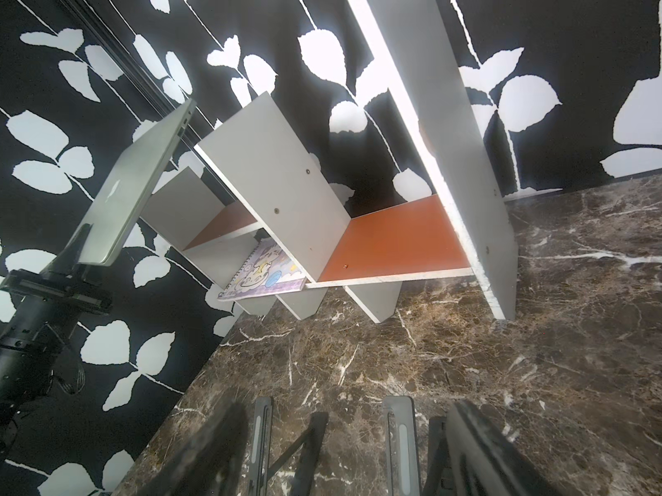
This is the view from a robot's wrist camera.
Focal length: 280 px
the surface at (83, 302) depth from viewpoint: 36 cm
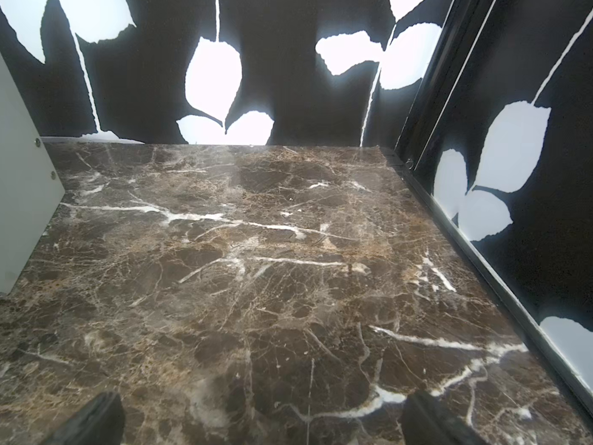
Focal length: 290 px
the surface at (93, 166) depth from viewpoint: 32 cm
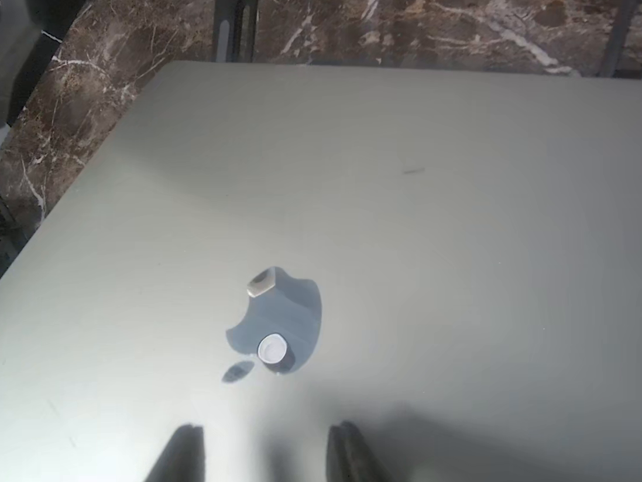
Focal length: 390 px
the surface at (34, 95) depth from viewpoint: 52 cm
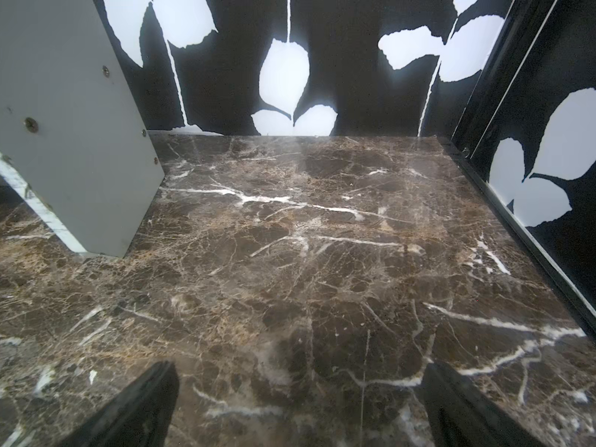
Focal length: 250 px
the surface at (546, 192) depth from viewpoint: 30 cm
